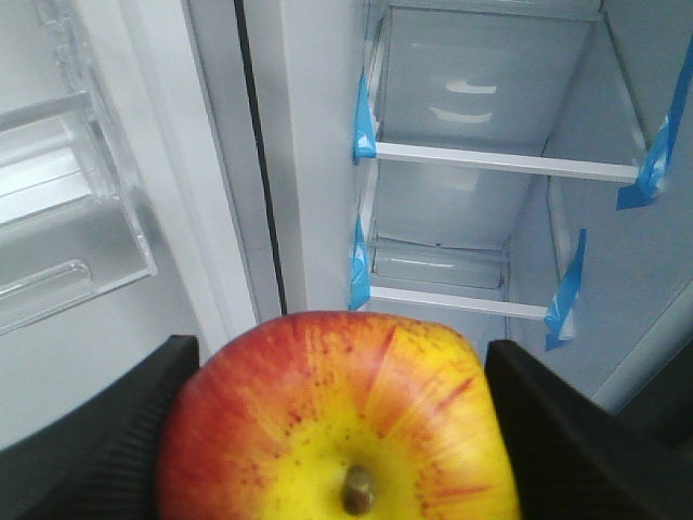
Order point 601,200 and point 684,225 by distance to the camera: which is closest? point 684,225
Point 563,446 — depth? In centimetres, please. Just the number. 8.2
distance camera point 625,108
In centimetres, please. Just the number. 72.3
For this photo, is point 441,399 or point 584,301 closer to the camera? point 441,399
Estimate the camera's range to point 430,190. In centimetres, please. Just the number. 116.4
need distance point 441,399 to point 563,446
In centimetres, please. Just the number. 2.0
